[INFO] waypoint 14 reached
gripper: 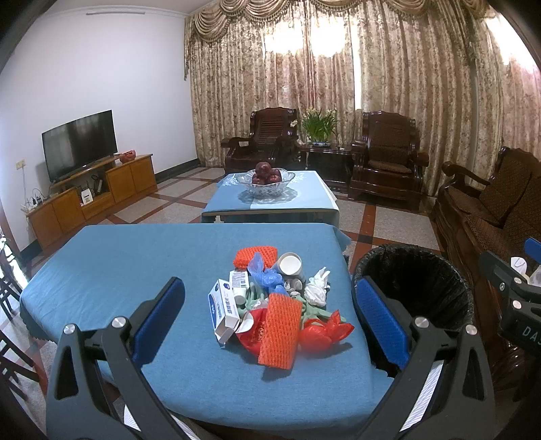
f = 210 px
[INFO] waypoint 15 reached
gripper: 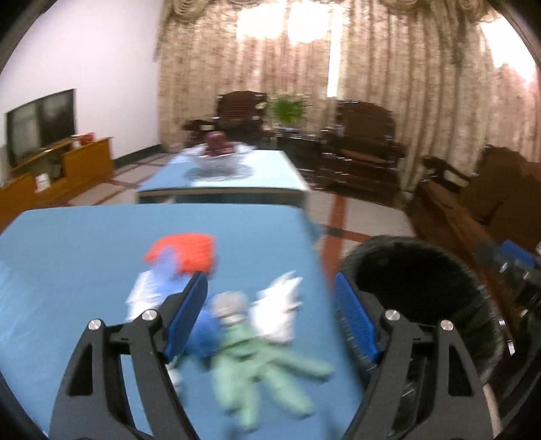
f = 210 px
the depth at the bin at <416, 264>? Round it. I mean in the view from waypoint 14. Looks like 49cm.
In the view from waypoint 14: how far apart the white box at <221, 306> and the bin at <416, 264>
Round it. Around 53cm, point to point.
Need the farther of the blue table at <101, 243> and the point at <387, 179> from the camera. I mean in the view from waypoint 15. The point at <387, 179>.
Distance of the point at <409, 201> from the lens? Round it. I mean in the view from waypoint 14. Somewhere near 177cm.
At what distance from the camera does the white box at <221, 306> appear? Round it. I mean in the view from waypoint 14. About 35cm from the camera.
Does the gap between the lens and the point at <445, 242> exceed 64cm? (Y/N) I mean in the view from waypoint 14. Y
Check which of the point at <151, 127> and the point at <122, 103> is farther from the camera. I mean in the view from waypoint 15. the point at <151, 127>
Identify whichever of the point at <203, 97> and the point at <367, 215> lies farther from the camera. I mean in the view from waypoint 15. The point at <203, 97>, by depth.
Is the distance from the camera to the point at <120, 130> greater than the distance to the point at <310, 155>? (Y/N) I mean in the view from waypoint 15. Y
